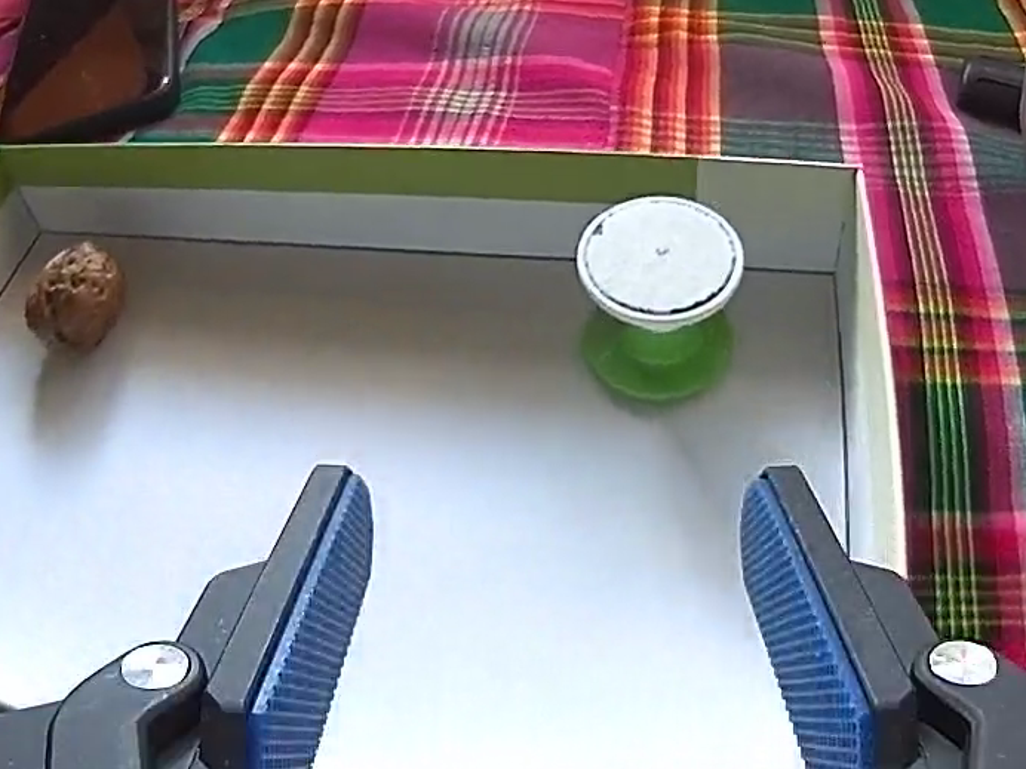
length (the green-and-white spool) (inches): 1.7
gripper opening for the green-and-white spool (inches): 1.1
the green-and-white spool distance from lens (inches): 7.2
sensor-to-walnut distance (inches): 8.1
